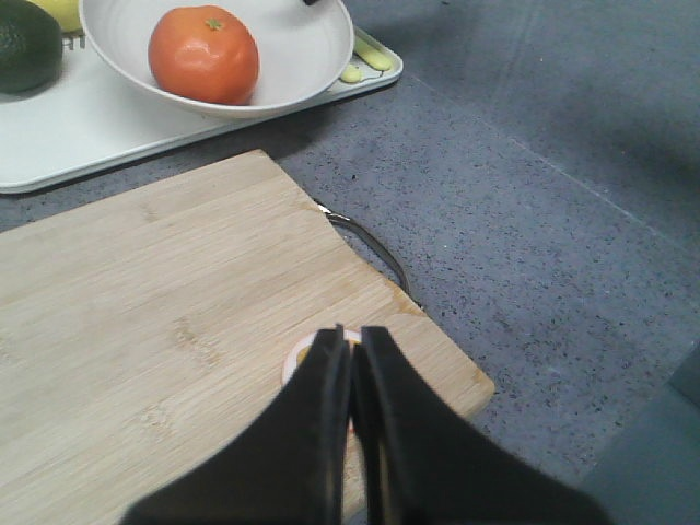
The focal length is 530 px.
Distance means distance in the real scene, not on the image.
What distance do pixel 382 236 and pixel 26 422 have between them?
22.6 cm

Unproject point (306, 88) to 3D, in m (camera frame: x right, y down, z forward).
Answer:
(-0.035, -0.121, 0.431)

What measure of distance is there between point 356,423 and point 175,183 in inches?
11.31

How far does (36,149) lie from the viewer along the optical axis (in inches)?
15.28

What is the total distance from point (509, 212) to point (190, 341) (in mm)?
247

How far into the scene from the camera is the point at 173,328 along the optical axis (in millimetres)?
282

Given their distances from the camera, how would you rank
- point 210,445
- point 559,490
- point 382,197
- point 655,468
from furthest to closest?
1. point 382,197
2. point 655,468
3. point 210,445
4. point 559,490

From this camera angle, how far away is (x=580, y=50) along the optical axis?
0.62 m

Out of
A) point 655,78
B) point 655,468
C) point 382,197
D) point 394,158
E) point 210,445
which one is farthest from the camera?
point 655,78

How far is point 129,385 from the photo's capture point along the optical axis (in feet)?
0.85

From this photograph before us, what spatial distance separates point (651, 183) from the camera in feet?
1.47

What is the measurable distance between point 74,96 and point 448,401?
1.238 feet

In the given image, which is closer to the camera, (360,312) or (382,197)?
(360,312)

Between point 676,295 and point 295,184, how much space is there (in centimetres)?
26.7

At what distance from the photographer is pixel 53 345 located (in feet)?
0.88

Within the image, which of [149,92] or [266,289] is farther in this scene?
[149,92]

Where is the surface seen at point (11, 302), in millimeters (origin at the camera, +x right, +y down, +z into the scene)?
(-177, 33, 282)

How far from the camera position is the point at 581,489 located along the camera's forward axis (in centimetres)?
26.3

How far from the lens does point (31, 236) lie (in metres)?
0.32

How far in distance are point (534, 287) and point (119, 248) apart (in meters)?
0.26

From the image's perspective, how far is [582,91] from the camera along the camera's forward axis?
549 millimetres

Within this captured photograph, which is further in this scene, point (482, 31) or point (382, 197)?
point (482, 31)

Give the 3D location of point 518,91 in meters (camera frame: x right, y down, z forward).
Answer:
(0.167, -0.146, 0.535)
